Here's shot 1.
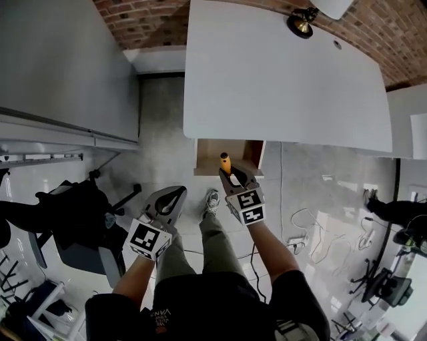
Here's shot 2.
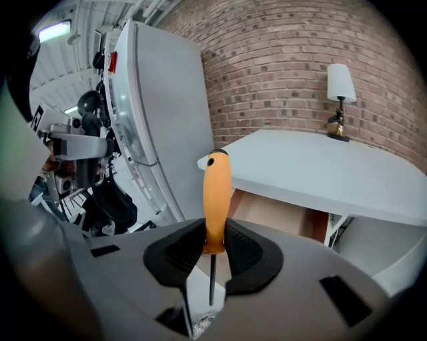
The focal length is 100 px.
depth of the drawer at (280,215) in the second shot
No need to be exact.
31cm
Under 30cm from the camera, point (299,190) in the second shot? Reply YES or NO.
YES
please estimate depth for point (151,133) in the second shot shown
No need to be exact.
43cm
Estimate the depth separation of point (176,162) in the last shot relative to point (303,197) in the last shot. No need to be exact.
46cm
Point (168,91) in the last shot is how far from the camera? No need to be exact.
45cm
